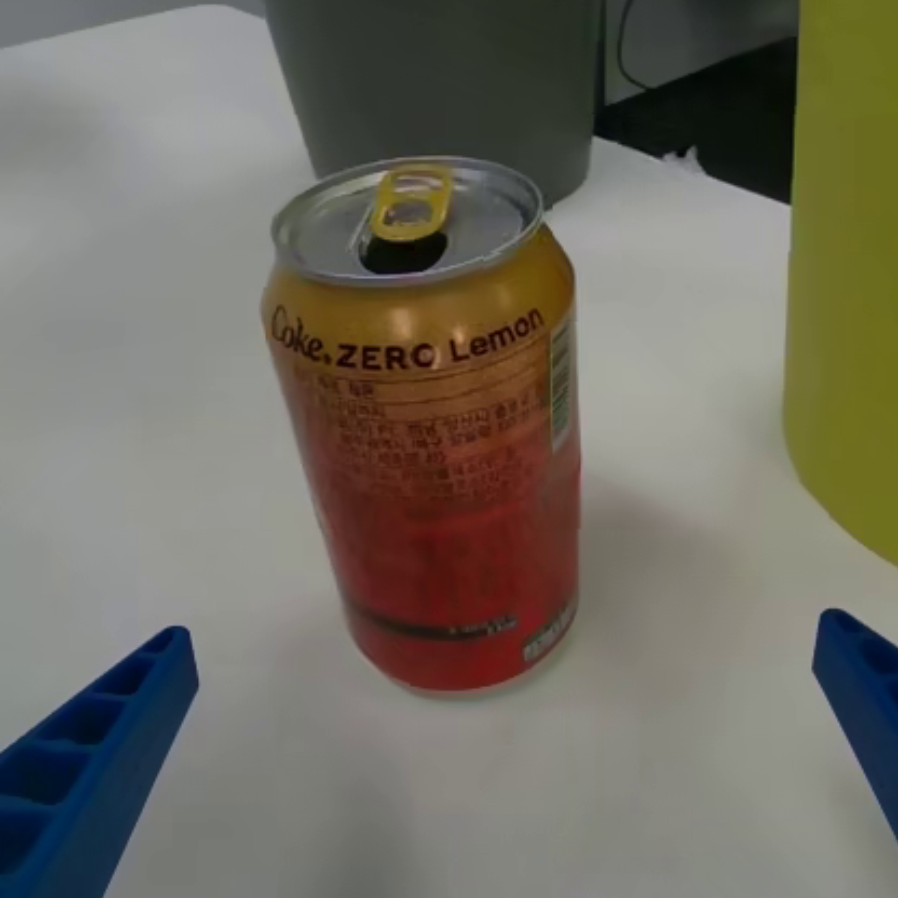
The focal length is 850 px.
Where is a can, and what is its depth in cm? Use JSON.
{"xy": [426, 359], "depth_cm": 15.5}
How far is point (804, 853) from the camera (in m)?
0.190
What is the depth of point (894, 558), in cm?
25.2
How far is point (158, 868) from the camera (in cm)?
19.2
